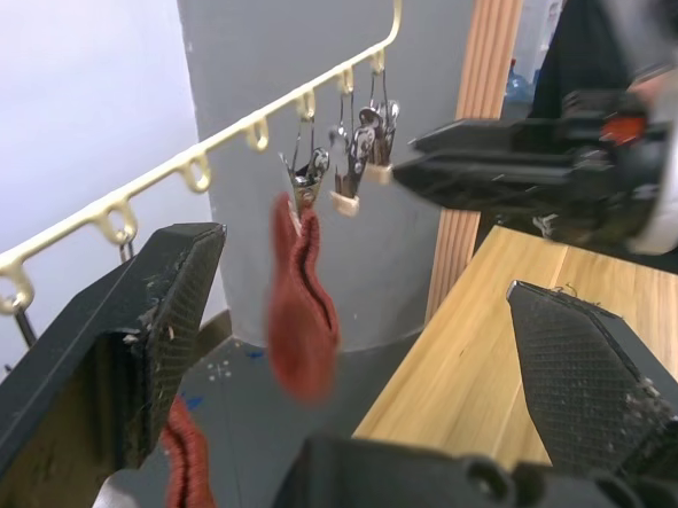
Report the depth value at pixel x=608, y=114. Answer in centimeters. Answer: 16.5 centimeters
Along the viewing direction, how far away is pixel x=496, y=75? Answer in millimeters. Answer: 440 millimeters
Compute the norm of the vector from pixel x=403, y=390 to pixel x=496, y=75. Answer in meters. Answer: 0.315 meters
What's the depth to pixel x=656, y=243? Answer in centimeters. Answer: 15.4 centimeters
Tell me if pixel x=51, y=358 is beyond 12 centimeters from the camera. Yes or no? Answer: no
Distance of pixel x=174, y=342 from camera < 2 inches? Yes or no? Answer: no
